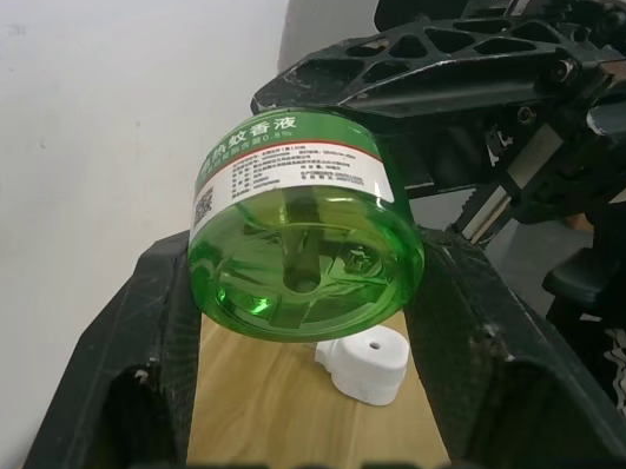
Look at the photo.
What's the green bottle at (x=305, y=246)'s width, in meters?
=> roughly 0.04m
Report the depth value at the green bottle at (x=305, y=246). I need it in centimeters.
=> roughly 8cm
